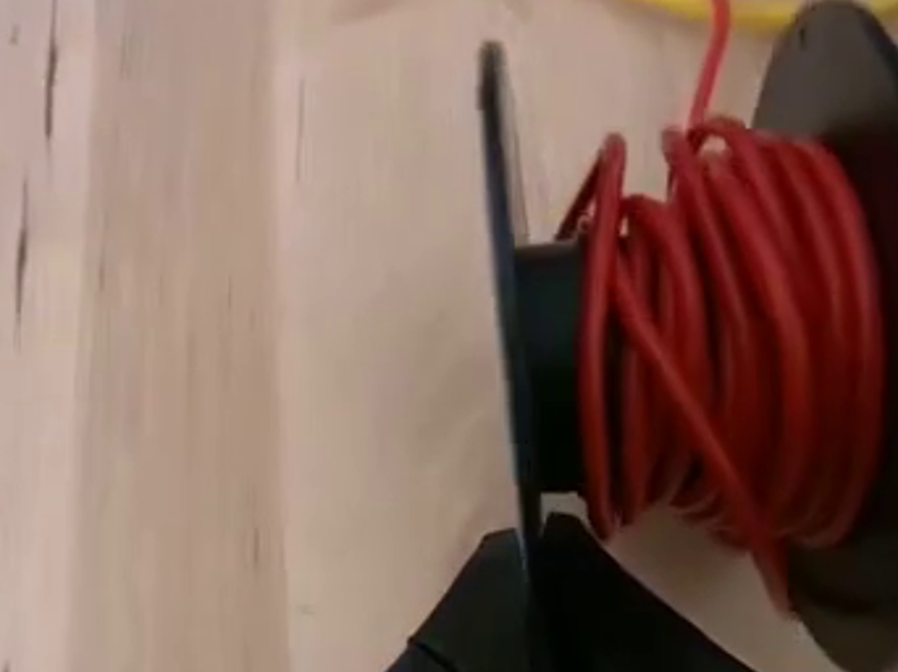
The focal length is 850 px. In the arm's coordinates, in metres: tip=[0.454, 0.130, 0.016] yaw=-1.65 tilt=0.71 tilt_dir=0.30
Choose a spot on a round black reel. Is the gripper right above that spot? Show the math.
Round black reel: pixel (838, 93)
Where the gripper would land: (559, 581)
Offset right in the image ≈ 0.039 m
Offset up in the image ≈ 0.042 m
Image right, in the arm's axes = (cos(yaw), sin(yaw)) = (cos(-1.65), sin(-1.65)) = (-0.079, -0.997)
Image up, in the arm's axes = (-sin(yaw), cos(yaw)) = (0.997, -0.079)
Move = offset right · image right + offset up · image up = 0.039 · (-0.079, -0.997) + 0.042 · (0.997, -0.079) = (0.039, -0.042) m
New position = tip + move = (0.454, 0.130) + (0.039, -0.042) = (0.493, 0.088) m
Distance to move = √(0.039² + (-0.042)²) = 0.057 m
Lined up (within 0.02 m)? 0.057 ≥ 0.02, so no
